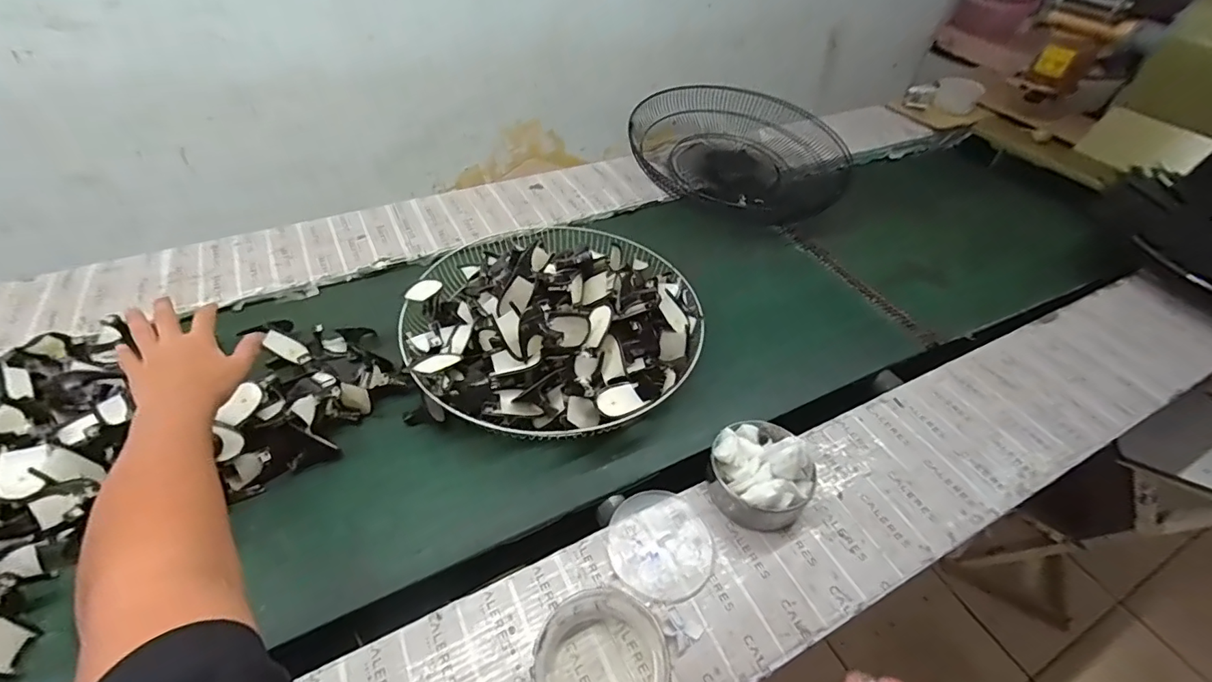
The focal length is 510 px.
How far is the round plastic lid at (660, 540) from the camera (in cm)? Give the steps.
Opposite edges: (659, 490), (659, 603)
True span ≈ 12.6 cm
Span in the image = 603 - 490 = 113 px
Distance = focal length * true span / span in the image = 510 * 12.6 / 113 = 56.9 cm
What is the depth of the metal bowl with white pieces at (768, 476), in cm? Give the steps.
Opposite edges: (762, 421), (762, 532)
True span ≈ 12.9 cm
Span in the image = 532 - 421 = 111 px
Distance = focal length * true span / span in the image = 510 * 12.9 / 111 = 59.3 cm
